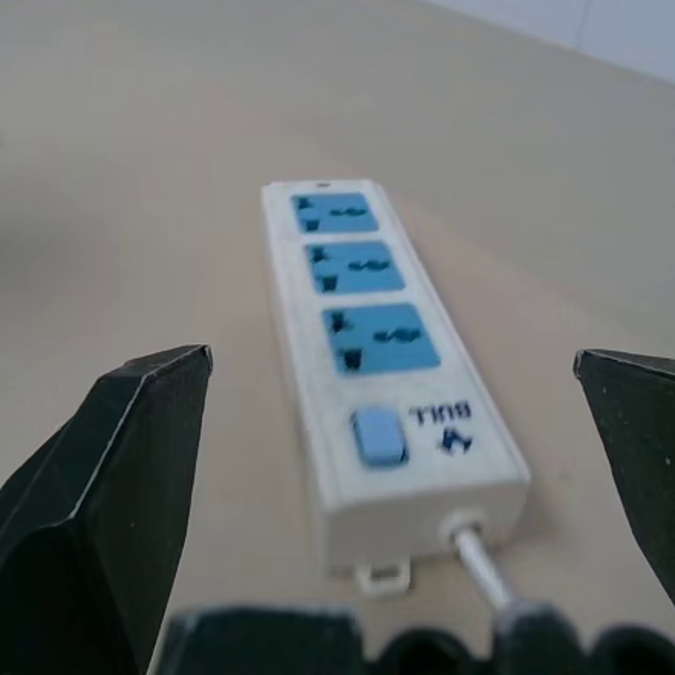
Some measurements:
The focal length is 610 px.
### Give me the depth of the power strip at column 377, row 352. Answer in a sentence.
The distance from the camera to the power strip at column 377, row 352 is 18.8 centimetres.

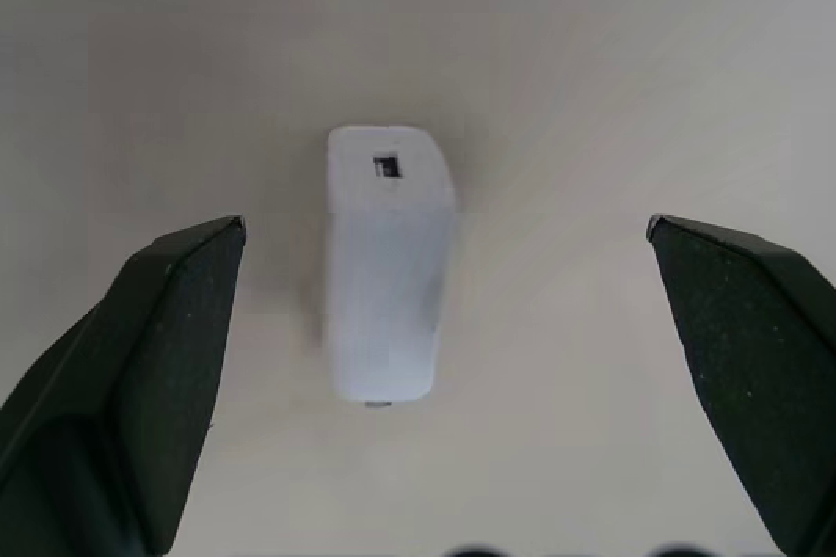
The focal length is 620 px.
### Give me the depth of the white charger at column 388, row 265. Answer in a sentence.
The distance from the camera to the white charger at column 388, row 265 is 10.7 centimetres.

